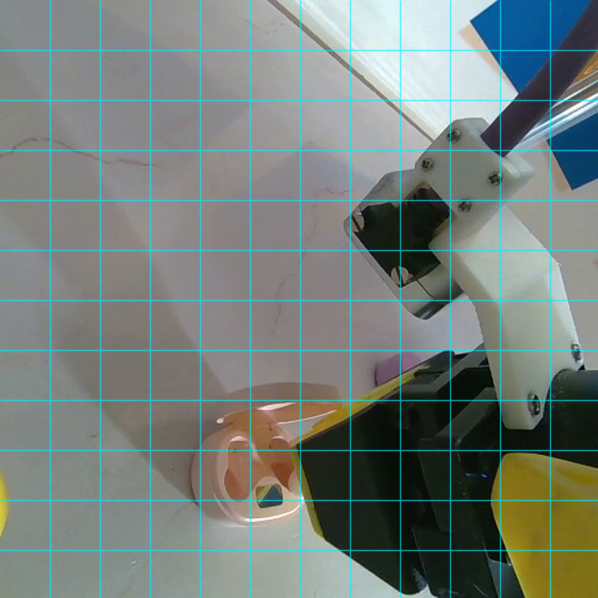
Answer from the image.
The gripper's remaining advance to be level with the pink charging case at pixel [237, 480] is 2.9 in.
